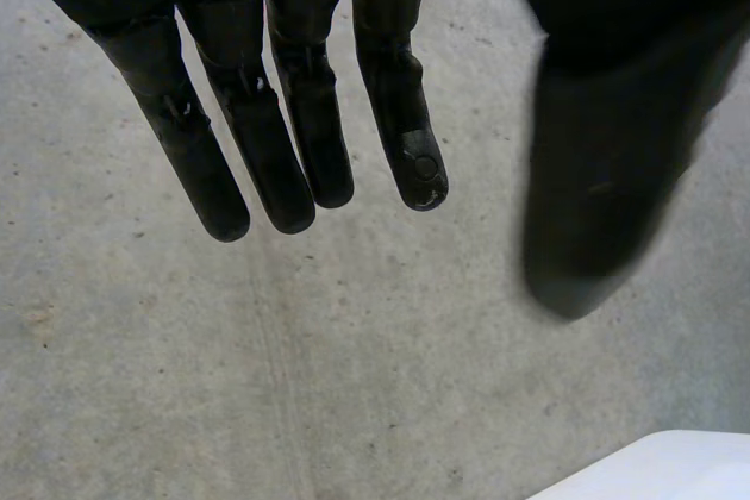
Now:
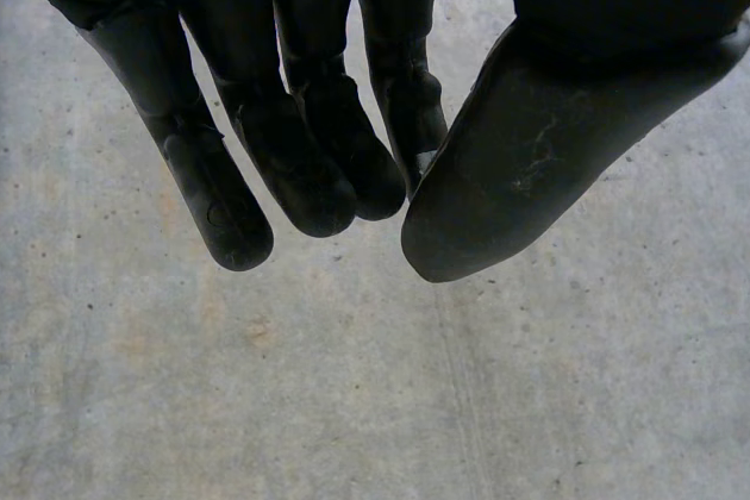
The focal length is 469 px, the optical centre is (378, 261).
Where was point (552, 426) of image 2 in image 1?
[368, 394]
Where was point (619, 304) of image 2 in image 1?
[432, 275]
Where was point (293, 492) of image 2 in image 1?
[82, 492]
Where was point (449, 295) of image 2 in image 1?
[264, 272]
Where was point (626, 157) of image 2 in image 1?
[442, 139]
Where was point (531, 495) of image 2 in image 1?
[346, 461]
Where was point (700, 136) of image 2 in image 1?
[506, 123]
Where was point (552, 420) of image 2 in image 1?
[368, 388]
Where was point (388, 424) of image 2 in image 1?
[197, 407]
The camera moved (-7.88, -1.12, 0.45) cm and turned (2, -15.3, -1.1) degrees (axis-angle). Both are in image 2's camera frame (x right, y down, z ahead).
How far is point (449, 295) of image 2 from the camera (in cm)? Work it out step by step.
Match in image 1: (264, 272)
Lens distortion: small
Without the rotation = (264, 272) rotated by (-2, 15.3, 1.1) degrees = (391, 287)
Disparity in x = 391 − 449 = -58 px
Pixels from centre = 391 − 378 = 13 px
Depth = (focal length × move right − pixels from centre × move ahead) / disparity = (469 × (-7.88) − 13 × 0.45) / (-58) = (-3695.72 − 5.85) / (-58) = -3701.57 / (-58) = 63.8 cm
